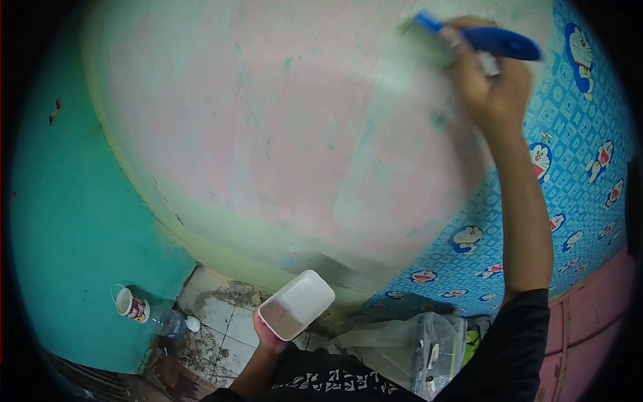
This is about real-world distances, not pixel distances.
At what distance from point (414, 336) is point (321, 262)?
0.427 m

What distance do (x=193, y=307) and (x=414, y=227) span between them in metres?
1.687

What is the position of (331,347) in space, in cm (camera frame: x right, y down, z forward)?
(3.6, 98.5, 122.7)

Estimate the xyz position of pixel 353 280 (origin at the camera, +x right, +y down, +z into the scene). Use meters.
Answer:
(0.111, 0.291, 0.797)

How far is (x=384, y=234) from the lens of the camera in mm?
499

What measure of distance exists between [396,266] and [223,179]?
1.887ft

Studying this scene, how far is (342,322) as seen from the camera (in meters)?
1.318

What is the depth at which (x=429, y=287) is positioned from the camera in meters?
0.687

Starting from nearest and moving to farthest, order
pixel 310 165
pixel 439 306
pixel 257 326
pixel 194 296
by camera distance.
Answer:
1. pixel 310 165
2. pixel 257 326
3. pixel 439 306
4. pixel 194 296

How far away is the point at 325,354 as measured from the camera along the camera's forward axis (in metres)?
1.244

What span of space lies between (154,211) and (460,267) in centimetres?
148.7

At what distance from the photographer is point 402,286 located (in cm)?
73.4

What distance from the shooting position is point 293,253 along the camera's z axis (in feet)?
2.357

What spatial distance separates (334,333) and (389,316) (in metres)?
0.414

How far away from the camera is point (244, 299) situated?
4.593ft

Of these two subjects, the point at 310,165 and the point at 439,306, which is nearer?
the point at 310,165

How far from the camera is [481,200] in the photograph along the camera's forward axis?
32.6cm

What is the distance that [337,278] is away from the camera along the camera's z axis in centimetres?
81.8

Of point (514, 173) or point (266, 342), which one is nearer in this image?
point (514, 173)

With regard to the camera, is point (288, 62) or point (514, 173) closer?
point (514, 173)

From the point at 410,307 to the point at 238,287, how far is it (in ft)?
4.080

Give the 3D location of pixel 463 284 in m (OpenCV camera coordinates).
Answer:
(0.512, 0.283, 0.608)

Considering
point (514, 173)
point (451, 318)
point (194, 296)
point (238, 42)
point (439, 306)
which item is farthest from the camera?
point (194, 296)
